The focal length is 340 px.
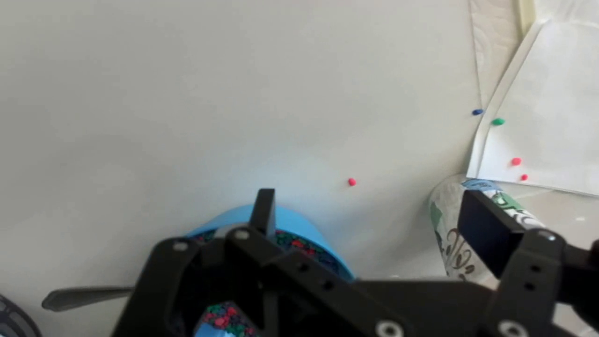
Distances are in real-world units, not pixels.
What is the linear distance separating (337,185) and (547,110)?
0.169 meters

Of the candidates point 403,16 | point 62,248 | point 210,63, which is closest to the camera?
point 403,16

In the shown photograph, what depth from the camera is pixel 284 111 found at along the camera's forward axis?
27.0 centimetres

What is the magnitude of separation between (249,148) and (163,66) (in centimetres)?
8.9

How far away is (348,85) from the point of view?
0.846ft

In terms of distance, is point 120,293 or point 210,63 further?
point 120,293

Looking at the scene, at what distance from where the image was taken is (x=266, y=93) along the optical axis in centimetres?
26.3

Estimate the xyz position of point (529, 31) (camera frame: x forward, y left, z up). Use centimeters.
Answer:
(23.0, -15.3, 9.3)

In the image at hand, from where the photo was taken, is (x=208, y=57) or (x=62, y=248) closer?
(x=208, y=57)

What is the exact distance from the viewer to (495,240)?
0.130 m

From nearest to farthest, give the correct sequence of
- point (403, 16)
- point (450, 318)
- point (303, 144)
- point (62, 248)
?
1. point (450, 318)
2. point (403, 16)
3. point (303, 144)
4. point (62, 248)

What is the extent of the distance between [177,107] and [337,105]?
127 mm

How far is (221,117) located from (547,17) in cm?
23.9

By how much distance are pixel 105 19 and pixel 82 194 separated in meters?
0.161

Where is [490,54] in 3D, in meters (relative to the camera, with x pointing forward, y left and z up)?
(0.243, -0.133, 0.081)

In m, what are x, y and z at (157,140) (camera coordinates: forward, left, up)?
(0.286, 0.120, 0.024)

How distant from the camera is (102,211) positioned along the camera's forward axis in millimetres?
325

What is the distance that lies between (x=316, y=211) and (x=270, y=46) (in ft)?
0.489

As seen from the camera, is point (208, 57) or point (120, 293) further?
point (120, 293)

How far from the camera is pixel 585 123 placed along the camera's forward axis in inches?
10.35

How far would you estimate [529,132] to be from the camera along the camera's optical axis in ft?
0.876

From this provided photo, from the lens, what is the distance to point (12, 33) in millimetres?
250

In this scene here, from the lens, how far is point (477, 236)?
0.471 feet
